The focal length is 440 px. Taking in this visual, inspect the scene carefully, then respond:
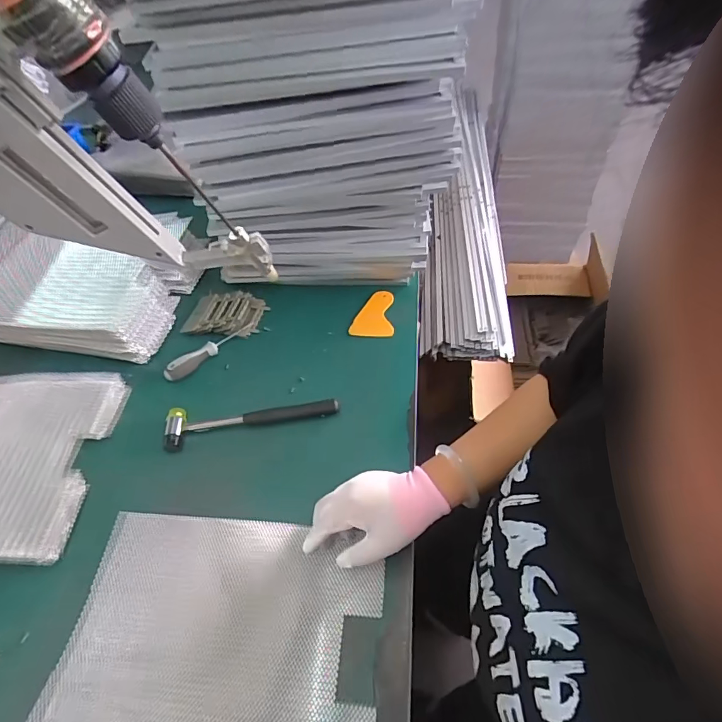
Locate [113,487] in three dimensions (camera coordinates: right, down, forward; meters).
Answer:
(-0.328, 0.168, 0.586)

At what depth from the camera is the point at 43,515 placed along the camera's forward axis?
0.547m

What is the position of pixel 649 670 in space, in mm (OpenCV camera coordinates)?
(154, 165, 236)

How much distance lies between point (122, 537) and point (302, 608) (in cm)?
23.4

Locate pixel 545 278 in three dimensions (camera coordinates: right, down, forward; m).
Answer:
(0.518, -0.230, 1.236)

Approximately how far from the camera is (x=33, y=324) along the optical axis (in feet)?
2.175

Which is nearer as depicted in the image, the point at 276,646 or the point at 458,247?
the point at 276,646

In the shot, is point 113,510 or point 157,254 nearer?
point 157,254

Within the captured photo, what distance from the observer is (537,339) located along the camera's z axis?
1218 millimetres

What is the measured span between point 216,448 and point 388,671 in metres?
0.346

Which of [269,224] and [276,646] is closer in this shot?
[276,646]

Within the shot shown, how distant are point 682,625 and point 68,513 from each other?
24.81 inches

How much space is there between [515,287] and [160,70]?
3.254ft

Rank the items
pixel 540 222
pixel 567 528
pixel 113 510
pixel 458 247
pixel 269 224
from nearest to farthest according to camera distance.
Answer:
pixel 567 528
pixel 113 510
pixel 269 224
pixel 458 247
pixel 540 222

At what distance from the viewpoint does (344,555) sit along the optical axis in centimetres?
48.3

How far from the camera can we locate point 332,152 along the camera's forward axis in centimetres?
55.7

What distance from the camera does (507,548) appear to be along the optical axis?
1.078 feet

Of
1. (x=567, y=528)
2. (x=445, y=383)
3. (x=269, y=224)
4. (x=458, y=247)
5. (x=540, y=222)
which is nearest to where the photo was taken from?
(x=567, y=528)

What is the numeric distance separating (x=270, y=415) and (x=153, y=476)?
0.175m

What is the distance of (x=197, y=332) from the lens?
736 mm

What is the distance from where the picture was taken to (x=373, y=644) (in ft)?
1.485

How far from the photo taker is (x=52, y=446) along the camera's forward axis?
0.606 m

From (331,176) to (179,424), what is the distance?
400 millimetres
